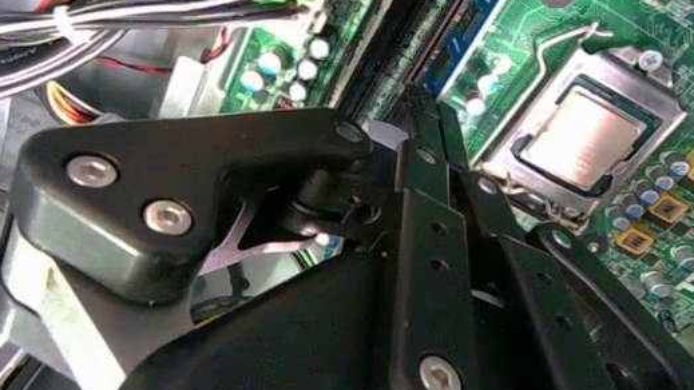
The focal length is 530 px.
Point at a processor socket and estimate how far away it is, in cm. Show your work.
Location: (574, 143)
Edges: (527, 191), (639, 70)
Size in the image = sqrt((639 - 527)**2 + (191 - 70)**2) = 165 px
Actual size ~ 5.7 cm
Distance from the camera = focal length * actual size / size in the image = 530 * 5.7 / 165 = 18.3 cm
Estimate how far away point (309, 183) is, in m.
0.112
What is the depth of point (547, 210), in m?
0.203
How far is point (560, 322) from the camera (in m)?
0.088
